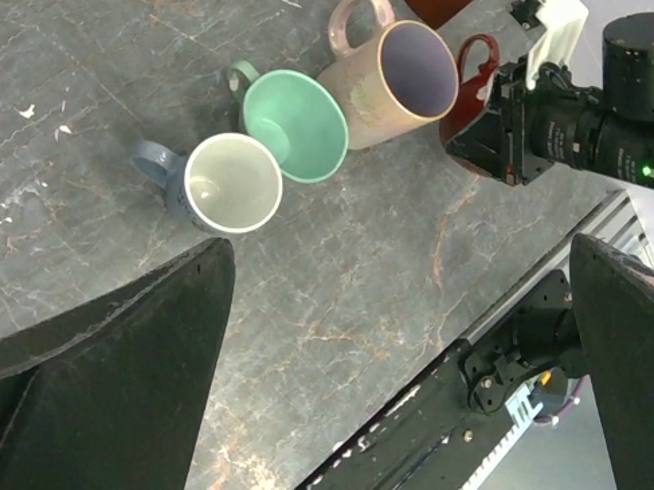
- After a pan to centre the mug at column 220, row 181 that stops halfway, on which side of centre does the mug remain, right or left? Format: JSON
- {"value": "left"}
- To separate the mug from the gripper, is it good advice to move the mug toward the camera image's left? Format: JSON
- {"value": "yes"}
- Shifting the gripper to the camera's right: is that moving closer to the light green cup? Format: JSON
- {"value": "no"}
